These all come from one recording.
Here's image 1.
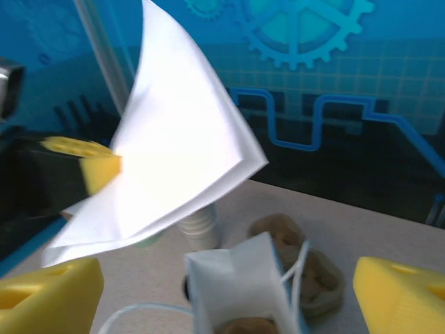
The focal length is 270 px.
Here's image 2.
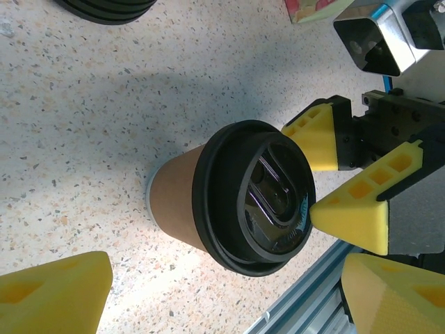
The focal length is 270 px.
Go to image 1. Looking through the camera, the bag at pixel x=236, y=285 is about 39 centimeters away.
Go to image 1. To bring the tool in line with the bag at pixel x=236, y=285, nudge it right.
